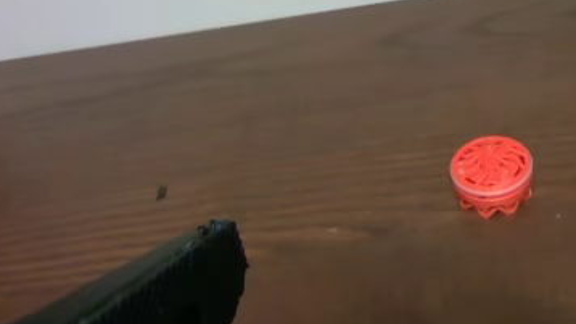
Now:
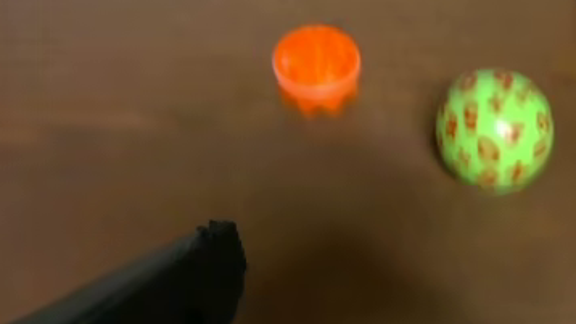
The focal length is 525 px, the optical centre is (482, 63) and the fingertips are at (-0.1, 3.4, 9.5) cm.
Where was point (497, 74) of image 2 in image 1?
out of view
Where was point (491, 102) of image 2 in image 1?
out of view
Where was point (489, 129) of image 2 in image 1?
out of view
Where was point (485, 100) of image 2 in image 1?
out of view
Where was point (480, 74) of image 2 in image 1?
out of view
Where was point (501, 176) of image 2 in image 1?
out of view
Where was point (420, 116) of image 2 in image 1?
out of view
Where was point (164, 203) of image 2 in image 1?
[362, 308]
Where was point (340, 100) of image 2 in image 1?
[517, 202]
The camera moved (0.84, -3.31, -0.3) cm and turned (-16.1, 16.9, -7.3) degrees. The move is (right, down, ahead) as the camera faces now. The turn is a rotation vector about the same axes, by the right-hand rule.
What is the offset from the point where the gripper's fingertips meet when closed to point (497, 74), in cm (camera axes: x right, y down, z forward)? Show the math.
Match in image 1: out of view, so can't triangulate
Estimated depth ≈ 28.7 cm
Right of the camera = (x − centre x) × depth / focal length = (497 − 482) × 28.7 / 525 = 0.8 cm
Down from the camera = (y − centre y) × depth / focal length = (74 − 63) × 28.7 / 525 = 0.6 cm
From the fingertips = (right, down, depth) − fingertips = (0.8, 0.6, 28.7) − (-0.1, 3.4, 9.5) = (0.9, -2.8, 19.2) cm
If I closed now, would that point be between the fingertips? no
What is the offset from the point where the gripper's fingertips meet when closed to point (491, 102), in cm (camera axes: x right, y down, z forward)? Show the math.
Match in image 1: out of view, so can't triangulate
Estimated depth ≈ 26.9 cm
Right of the camera = (x − centre x) × depth / focal length = (491 − 482) × 26.9 / 525 = 0.5 cm
Down from the camera = (y − centre y) × depth / focal length = (102 − 63) × 26.9 / 525 = 2.0 cm
From the fingertips = (right, down, depth) − fingertips = (0.5, 2.0, 26.9) − (-0.1, 3.4, 9.5) = (0.6, -1.4, 17.4) cm
If I closed now, would that point be between the fingertips? no
